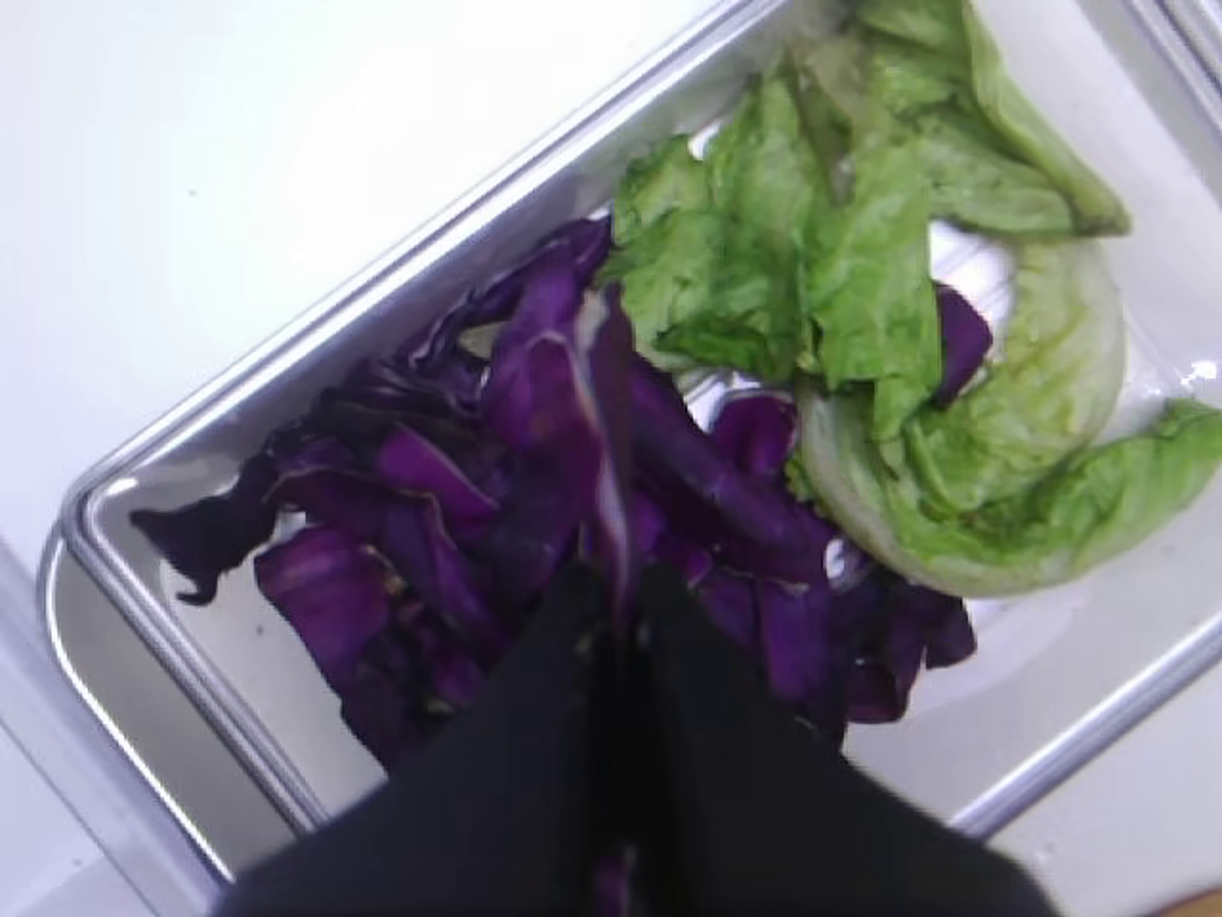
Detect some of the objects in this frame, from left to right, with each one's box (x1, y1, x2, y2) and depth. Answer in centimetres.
1. metal tray: [44, 0, 1222, 846]; 20.3 cm
2. green lettuce leaf: [600, 208, 726, 371]; 18.2 cm
3. green lettuce leaf: [615, 136, 710, 246]; 18.5 cm
4. green lettuce leaf: [800, 388, 1222, 598]; 18.4 cm
5. green lettuce leaf: [802, 136, 941, 439]; 17.0 cm
6. green lettuce leaf: [857, 0, 1130, 241]; 19.2 cm
7. green lettuce leaf: [905, 243, 1127, 512]; 19.1 cm

